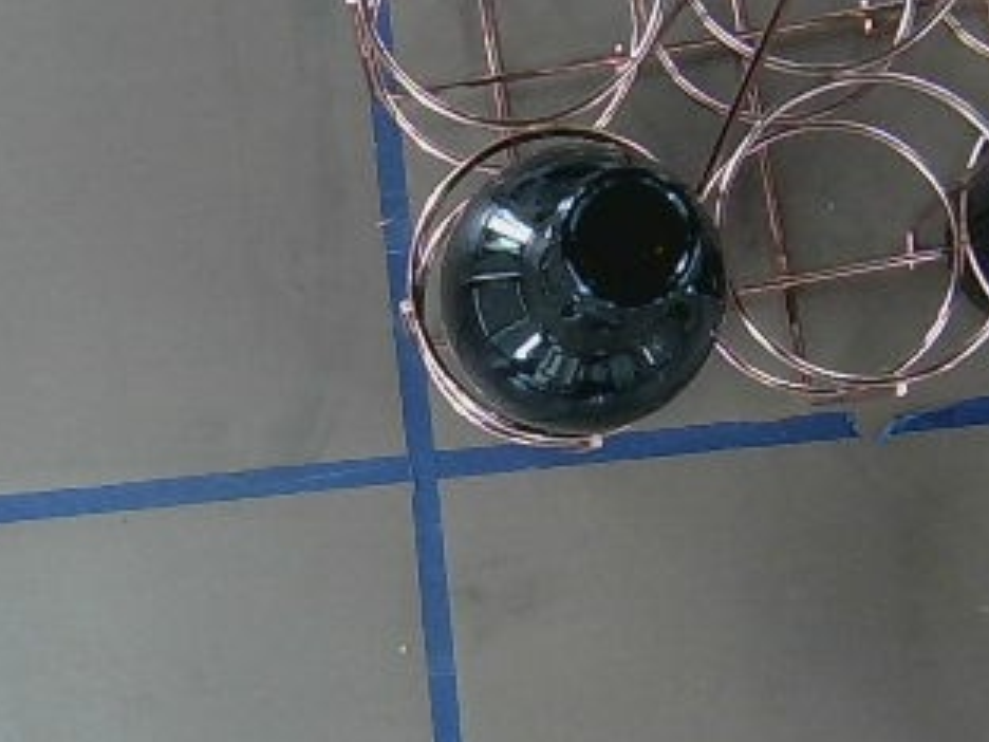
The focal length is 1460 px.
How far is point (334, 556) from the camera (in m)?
0.52
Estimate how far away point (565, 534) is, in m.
0.52
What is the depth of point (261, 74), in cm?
52.2
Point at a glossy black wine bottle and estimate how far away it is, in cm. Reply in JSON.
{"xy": [581, 283], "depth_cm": 26.7}
